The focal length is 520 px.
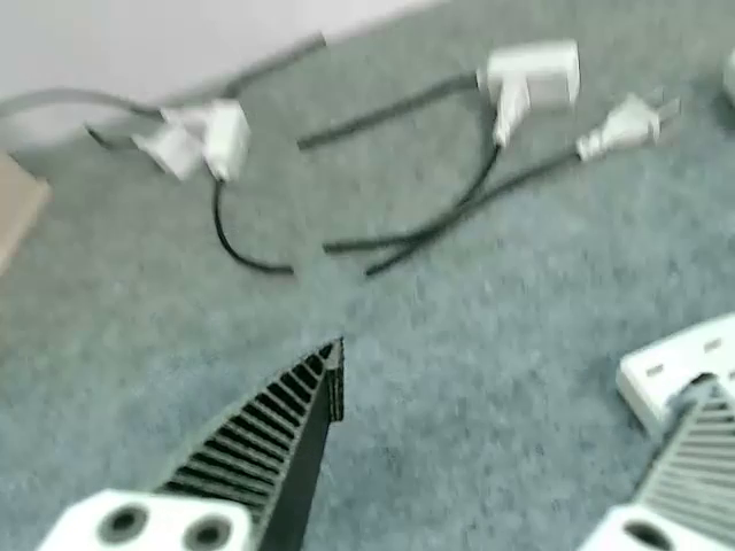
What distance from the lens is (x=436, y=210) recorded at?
0.941ft

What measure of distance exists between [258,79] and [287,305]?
24.4 cm

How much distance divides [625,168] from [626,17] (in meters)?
0.129

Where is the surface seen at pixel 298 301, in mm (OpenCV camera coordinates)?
(-38, 14, 286)

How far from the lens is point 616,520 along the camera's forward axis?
66 millimetres

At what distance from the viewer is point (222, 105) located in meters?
0.377

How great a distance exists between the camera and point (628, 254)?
232mm

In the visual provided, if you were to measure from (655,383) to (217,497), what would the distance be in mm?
157

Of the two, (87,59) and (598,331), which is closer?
(598,331)

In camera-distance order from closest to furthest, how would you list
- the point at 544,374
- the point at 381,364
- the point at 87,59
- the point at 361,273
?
the point at 544,374, the point at 381,364, the point at 361,273, the point at 87,59

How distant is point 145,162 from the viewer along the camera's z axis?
1.410ft

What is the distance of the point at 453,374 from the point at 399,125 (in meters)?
0.182

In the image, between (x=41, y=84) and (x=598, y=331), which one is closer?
(x=598, y=331)

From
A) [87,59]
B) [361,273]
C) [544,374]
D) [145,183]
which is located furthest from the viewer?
[87,59]

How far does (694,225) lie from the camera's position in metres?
0.228

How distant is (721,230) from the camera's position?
223 millimetres

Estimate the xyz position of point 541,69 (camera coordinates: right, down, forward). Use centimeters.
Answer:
(9.5, -11.2, 28.2)

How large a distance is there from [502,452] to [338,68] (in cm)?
31.7

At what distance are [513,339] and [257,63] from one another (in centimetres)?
35.3

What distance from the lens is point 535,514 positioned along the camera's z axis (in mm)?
189

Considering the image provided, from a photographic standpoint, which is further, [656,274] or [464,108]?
[464,108]

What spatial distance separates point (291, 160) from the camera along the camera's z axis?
36.2cm

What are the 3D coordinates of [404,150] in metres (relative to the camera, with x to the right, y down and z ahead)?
(0.024, -0.078, 0.325)
